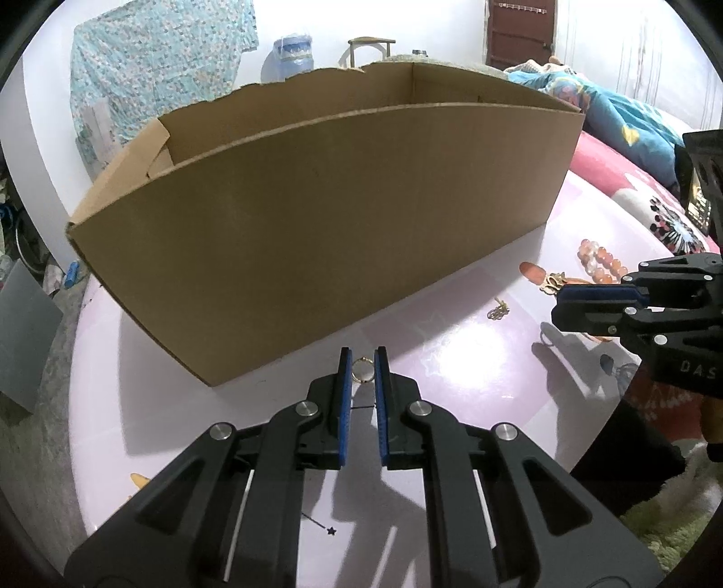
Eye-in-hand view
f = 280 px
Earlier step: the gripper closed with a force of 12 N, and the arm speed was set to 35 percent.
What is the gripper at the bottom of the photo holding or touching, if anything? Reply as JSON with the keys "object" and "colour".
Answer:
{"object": "ring", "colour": "gold"}
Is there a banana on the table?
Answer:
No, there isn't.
Work out how far the long open cardboard box near column 316, row 226 is from the camera's viewpoint. Give it in millimeters. Number only.
Answer:
92
How far does the long open cardboard box near column 316, row 226 sit from the surface at column 382, row 522 (millimeters)? Number only.
Answer:
123
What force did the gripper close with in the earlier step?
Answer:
The gripper closed with a force of 12 N.
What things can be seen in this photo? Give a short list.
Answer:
Cardboard box, two grippers, table, jewellery, beaded bracelet, water bottle, hanging cloth, bedding, door
